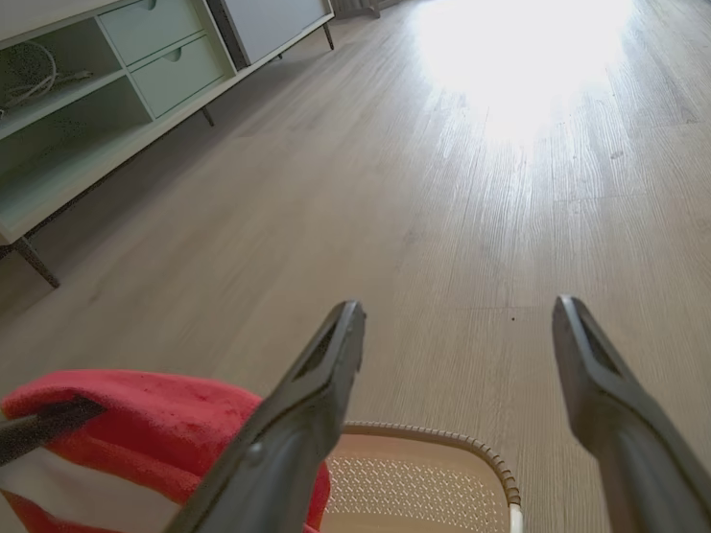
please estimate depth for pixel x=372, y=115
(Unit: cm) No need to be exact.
156 cm.
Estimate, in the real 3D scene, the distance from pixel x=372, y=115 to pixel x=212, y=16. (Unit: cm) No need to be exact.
66 cm.
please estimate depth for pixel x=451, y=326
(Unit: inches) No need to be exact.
29 in.
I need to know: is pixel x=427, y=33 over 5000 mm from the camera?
No.
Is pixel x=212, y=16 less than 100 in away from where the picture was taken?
Yes.
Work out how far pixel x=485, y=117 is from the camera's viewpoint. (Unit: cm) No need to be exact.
130 cm.
